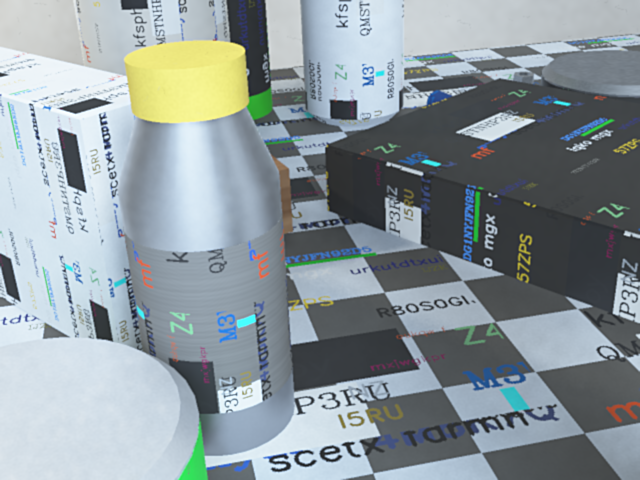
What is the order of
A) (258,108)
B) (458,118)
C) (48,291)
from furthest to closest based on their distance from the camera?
(258,108) → (458,118) → (48,291)

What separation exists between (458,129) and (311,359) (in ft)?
0.510

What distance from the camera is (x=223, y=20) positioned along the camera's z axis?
0.419 m

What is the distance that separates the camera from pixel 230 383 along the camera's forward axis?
0.745ft

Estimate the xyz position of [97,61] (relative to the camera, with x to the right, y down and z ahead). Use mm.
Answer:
(-109, -87, 408)

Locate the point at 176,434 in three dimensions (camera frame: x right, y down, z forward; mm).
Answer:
(-33, 45, 193)

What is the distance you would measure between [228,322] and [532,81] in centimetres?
39.8

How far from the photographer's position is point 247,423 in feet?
0.770

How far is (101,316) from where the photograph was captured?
275 mm

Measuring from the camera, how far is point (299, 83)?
58.8cm

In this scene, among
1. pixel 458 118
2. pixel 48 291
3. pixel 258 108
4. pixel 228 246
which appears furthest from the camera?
pixel 258 108

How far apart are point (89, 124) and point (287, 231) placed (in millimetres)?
139

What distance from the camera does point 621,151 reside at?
351mm

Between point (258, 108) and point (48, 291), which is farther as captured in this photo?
point (258, 108)

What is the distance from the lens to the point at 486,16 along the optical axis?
904 mm

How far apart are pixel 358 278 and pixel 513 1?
26.23 inches

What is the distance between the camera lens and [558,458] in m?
0.231

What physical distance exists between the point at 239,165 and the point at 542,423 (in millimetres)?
118

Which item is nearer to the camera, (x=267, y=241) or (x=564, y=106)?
(x=267, y=241)

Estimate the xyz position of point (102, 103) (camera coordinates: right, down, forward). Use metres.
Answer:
(-0.066, -0.041, 0.251)

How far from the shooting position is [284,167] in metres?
0.357

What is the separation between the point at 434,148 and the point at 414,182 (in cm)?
2.9
